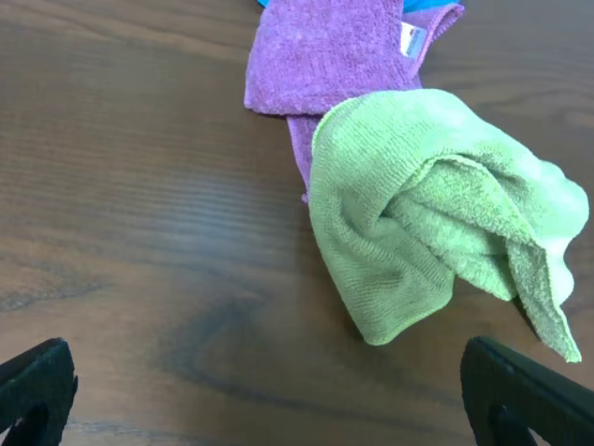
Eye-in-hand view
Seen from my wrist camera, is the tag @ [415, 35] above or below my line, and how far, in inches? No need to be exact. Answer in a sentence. In the gripper's frame, the tag @ [415, 35] sits relative to its pointing line, up or down, at 3 in up.
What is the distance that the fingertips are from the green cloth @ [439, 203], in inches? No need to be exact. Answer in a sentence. From the fingertips, the distance to the green cloth comes to 5 in.
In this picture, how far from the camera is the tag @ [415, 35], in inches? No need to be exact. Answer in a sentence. The picture puts the tag @ [415, 35] at a depth of 11 in.
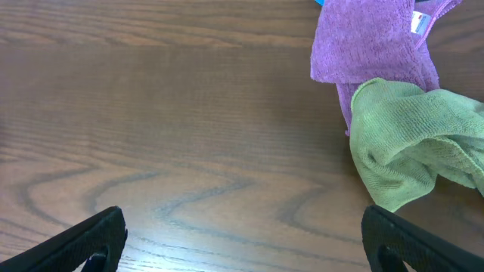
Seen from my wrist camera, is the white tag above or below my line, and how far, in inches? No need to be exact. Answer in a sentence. In the gripper's frame, the white tag sits relative to its pointing line, up or down, at 3 in up.
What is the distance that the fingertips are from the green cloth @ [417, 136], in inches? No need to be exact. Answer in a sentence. From the fingertips, the distance to the green cloth comes to 7 in.
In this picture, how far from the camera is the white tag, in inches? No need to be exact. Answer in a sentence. The picture puts the white tag at a depth of 11 in.
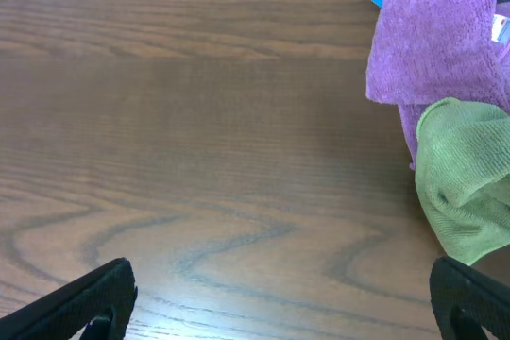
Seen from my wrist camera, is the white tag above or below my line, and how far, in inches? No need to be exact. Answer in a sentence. In the gripper's frame, the white tag sits relative to its pointing line, up or down, at 3 in up.
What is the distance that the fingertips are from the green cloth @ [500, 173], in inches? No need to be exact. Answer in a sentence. From the fingertips, the distance to the green cloth comes to 7 in.
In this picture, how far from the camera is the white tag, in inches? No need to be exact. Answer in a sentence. The picture puts the white tag at a depth of 11 in.
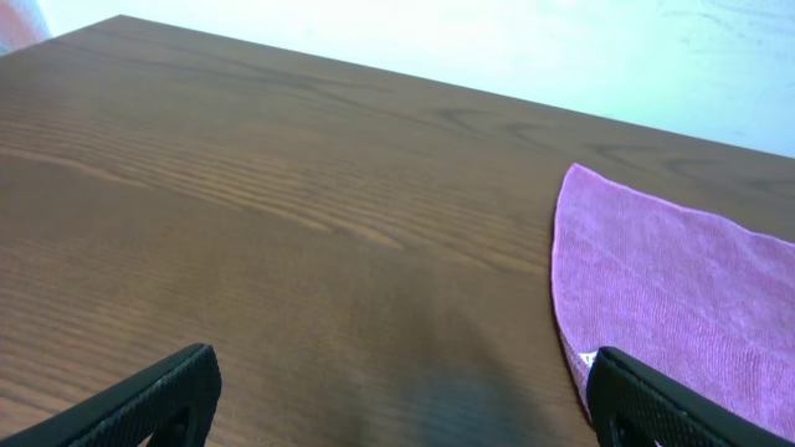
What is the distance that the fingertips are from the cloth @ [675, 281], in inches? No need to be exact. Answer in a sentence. From the fingertips, the distance to the cloth @ [675, 281] comes to 13 in.
